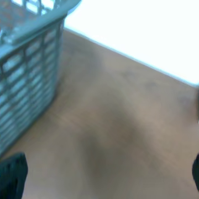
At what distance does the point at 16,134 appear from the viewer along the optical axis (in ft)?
1.147

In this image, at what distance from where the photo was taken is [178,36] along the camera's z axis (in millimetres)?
517

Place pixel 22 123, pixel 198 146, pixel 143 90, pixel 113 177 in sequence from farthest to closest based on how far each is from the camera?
1. pixel 143 90
2. pixel 198 146
3. pixel 113 177
4. pixel 22 123

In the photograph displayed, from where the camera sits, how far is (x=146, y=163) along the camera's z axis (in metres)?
0.417

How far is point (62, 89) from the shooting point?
1.634 feet

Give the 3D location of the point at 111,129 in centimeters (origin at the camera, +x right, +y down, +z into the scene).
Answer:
(3.1, 7.5, 45.4)

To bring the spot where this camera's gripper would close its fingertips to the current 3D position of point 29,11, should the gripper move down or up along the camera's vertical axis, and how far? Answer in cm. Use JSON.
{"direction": "up", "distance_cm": 19.4}

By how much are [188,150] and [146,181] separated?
15.1 cm

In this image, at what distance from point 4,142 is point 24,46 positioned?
207 mm

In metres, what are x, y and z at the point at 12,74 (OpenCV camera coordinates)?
(-0.109, -0.031, 0.228)

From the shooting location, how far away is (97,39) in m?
0.639

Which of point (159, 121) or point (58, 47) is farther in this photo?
point (159, 121)

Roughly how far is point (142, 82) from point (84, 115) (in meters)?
0.227

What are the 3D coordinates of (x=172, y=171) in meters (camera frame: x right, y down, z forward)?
(0.173, 0.171, 0.416)

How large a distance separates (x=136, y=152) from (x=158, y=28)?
1.189ft

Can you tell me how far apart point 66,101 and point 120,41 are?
0.942ft

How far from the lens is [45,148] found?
1.300ft

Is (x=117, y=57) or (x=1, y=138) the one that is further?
(x=117, y=57)

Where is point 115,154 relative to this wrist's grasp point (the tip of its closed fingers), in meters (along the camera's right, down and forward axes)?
(0.033, 0.095, 0.321)

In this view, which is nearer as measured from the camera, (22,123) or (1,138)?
(1,138)

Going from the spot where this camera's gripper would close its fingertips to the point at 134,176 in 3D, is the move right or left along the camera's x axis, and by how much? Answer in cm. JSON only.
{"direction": "right", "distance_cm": 7.3}

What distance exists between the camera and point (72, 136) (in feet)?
1.389

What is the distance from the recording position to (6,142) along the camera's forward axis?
0.331 metres

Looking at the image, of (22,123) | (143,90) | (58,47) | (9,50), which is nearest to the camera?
(9,50)

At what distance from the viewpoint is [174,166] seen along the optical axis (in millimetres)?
424

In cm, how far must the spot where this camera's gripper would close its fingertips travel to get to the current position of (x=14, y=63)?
18.3

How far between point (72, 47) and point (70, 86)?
164mm
